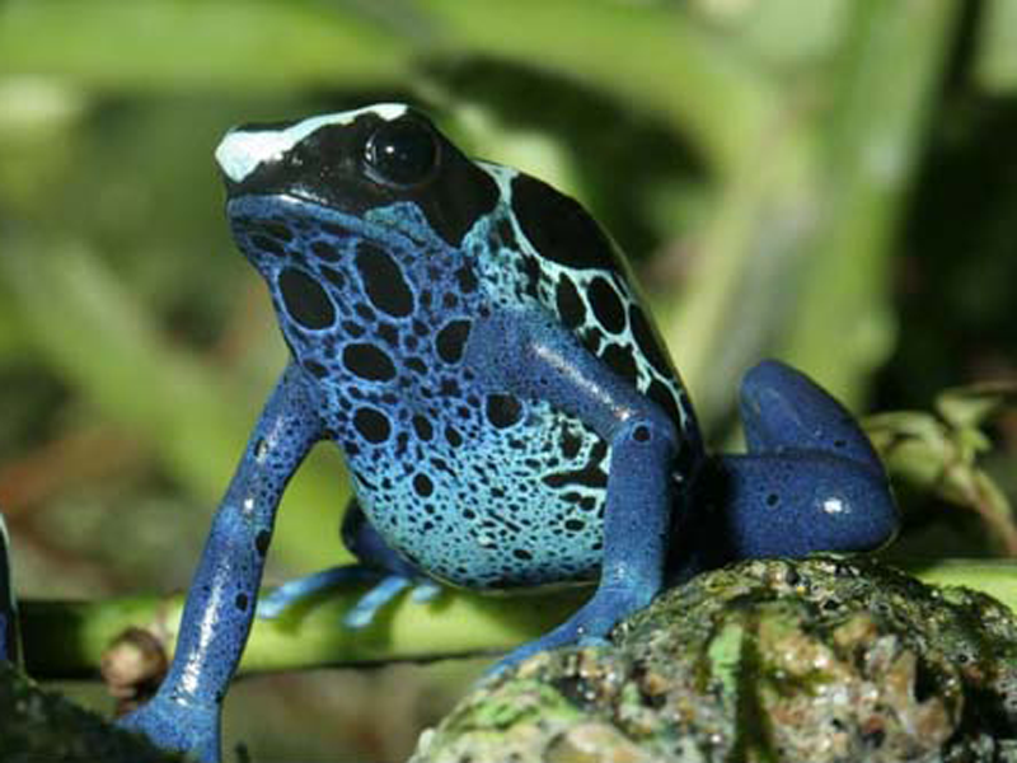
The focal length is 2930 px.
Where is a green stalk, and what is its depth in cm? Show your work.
Pixel: (371, 644)
Edges: (28, 644), (1012, 583)
Size in pixels = sqrt((1012 - 28)**2 + (644 - 583)**2) = 986 px
Actual size ~ 7.2 cm
Distance from the camera = focal length * actual size / size in pixels = 2930 * 7.2 / 986 = 21.4 cm
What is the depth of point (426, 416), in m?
0.196
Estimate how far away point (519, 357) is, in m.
0.194
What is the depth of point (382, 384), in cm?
19.5
